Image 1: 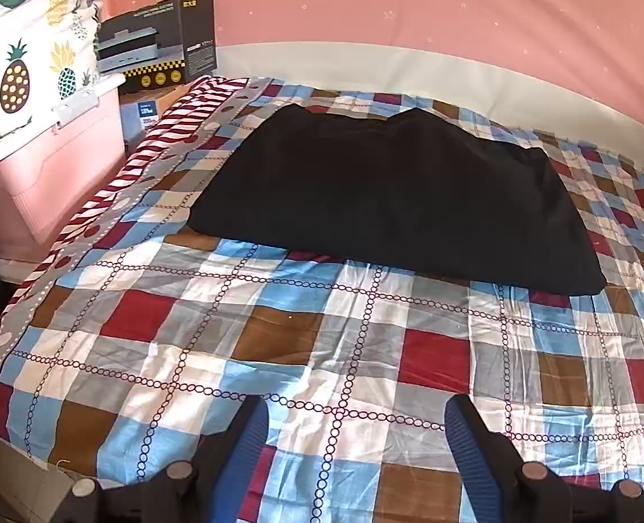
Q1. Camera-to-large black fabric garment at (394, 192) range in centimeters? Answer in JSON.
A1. {"result_cm": 40.7}

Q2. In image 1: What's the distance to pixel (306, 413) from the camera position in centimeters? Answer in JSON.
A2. {"result_cm": 27.1}

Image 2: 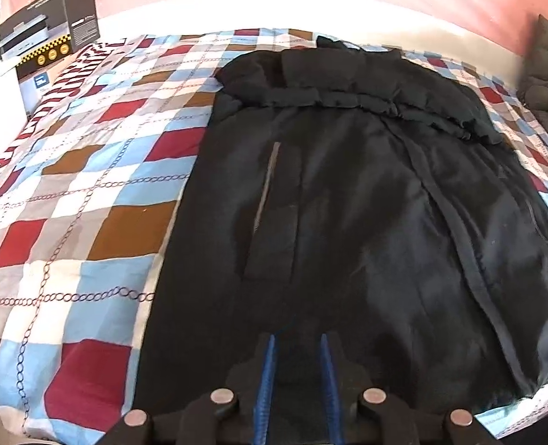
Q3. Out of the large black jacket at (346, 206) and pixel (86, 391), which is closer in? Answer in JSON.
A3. {"result": "pixel (86, 391)"}

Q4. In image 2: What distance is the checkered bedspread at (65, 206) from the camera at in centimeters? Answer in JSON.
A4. {"result_cm": 26.3}

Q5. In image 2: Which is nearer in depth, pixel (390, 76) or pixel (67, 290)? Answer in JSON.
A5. {"result": "pixel (67, 290)"}

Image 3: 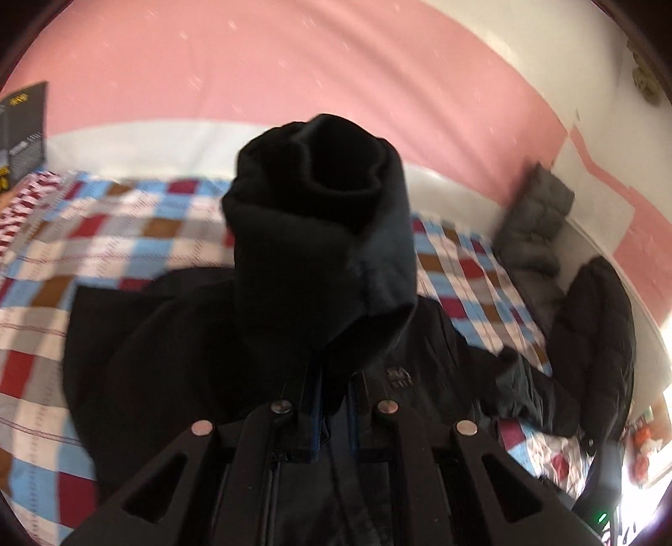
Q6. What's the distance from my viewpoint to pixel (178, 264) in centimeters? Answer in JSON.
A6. {"result_cm": 33.6}

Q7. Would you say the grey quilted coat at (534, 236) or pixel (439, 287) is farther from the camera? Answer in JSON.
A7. {"result": "grey quilted coat at (534, 236)"}

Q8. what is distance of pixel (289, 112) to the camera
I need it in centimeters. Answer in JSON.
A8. {"result_cm": 45.0}

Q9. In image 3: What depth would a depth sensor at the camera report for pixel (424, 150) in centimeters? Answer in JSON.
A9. {"result_cm": 56.9}

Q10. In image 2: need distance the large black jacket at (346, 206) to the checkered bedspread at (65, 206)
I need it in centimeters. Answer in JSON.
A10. {"result_cm": 29.8}

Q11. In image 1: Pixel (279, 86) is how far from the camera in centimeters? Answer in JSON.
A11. {"result_cm": 84.9}

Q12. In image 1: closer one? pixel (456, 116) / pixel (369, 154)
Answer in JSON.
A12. {"result": "pixel (369, 154)"}

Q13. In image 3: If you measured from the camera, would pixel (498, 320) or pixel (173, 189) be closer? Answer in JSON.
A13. {"result": "pixel (173, 189)"}

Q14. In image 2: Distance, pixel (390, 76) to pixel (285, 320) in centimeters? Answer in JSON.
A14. {"result_cm": 39.9}

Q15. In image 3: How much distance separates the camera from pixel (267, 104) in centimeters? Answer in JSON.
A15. {"result_cm": 42.6}

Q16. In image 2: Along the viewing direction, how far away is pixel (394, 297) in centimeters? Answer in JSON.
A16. {"result_cm": 17.4}

